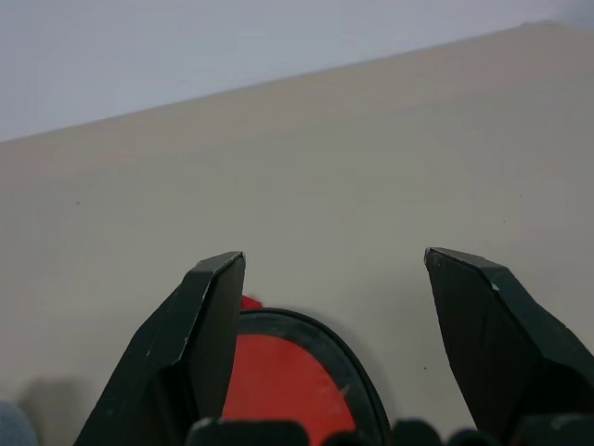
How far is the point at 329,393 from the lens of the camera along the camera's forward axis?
0.186 meters

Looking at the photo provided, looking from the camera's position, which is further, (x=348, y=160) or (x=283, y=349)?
(x=348, y=160)

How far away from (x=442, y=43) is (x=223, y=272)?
0.576m

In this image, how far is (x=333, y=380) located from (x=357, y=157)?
0.222m

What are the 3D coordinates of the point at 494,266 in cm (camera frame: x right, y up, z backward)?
(4.2, -0.9, -7.6)

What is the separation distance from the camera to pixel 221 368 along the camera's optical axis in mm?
75

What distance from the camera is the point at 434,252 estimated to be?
9.9 cm

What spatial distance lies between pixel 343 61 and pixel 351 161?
263 mm

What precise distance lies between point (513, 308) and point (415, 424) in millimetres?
31

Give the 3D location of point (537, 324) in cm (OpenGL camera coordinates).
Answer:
(4.3, -1.8, -6.3)

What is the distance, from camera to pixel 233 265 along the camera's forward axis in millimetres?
88

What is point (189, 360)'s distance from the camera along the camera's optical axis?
0.060m

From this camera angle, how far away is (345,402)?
0.594 ft

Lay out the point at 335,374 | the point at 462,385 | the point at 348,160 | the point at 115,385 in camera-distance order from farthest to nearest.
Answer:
the point at 348,160
the point at 335,374
the point at 462,385
the point at 115,385

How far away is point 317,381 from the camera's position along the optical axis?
191 mm

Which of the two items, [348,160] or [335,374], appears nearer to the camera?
[335,374]

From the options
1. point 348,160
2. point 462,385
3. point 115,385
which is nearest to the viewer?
point 115,385

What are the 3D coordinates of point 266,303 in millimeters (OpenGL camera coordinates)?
(-17, -54, -247)

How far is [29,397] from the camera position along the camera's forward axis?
0.241 meters

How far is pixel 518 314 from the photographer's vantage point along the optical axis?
0.065 meters

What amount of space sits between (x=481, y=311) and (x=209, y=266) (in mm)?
58

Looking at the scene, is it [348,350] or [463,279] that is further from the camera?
[348,350]

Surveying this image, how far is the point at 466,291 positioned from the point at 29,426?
26.5 centimetres
